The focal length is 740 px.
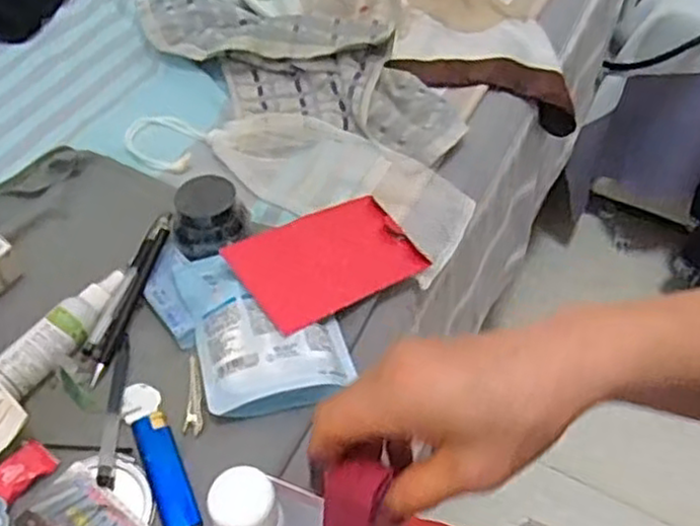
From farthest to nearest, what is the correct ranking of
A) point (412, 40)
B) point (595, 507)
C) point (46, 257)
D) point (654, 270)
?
point (654, 270)
point (595, 507)
point (412, 40)
point (46, 257)

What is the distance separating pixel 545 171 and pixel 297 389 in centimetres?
66.6

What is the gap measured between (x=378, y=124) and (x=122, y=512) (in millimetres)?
415

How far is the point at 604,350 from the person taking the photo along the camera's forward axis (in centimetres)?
33.6

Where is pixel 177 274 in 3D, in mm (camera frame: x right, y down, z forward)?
(-134, 9, 567)

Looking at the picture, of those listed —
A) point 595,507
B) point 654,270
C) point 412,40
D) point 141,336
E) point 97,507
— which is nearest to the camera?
point 97,507

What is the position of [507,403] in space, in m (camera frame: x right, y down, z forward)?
(0.069, 0.062, 0.327)

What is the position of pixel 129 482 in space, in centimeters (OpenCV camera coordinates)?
(-14.4, 14.4, 47.5)

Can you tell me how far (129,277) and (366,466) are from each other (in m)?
0.29

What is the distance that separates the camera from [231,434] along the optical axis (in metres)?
0.51

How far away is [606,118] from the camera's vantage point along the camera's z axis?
1.11 m

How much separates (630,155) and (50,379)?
92.1 cm

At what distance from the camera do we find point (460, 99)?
76.6 cm

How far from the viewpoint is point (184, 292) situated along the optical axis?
0.56m

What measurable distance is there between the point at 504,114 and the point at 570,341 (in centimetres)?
49.2

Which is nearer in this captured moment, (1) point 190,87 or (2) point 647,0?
(1) point 190,87

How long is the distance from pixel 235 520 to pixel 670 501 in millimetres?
822

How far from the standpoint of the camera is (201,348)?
0.53 metres

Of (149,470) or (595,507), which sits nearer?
(149,470)

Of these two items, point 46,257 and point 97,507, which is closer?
point 97,507

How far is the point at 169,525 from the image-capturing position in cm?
46.3

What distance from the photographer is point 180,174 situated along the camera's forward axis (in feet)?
2.16

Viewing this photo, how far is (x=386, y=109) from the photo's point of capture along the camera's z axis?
28.01 inches
